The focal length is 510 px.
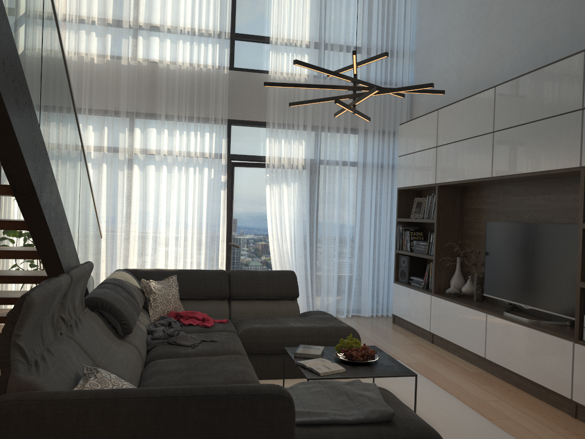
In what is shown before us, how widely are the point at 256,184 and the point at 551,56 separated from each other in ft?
12.3

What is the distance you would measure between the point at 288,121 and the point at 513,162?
3.01m

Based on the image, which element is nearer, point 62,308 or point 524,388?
point 62,308

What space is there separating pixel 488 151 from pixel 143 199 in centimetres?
383

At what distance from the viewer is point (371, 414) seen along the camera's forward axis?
2172 mm

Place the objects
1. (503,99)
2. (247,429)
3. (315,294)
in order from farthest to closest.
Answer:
(315,294) > (503,99) > (247,429)

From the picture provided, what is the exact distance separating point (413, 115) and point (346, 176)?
48.8 inches

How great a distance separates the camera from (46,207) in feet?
8.22

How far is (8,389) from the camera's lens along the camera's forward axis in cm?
176

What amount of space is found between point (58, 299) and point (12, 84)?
3.07 ft

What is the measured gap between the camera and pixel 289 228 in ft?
20.6

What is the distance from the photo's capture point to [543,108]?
379 centimetres

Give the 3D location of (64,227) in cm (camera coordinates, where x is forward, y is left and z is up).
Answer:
(290, 131, -4)

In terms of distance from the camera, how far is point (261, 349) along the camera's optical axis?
3905 mm

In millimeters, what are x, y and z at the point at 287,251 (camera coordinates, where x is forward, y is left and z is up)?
(6221, 67, -389)

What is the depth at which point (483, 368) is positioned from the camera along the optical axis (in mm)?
4455

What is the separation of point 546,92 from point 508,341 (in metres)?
1.96

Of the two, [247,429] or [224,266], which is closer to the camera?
[247,429]

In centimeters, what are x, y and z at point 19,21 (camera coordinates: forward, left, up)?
(215, 116, 84)

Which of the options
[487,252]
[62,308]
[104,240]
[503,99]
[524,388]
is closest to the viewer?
[62,308]

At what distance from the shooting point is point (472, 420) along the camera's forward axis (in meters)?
3.28

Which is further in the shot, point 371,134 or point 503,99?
point 371,134

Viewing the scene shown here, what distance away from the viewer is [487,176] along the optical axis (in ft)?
14.6
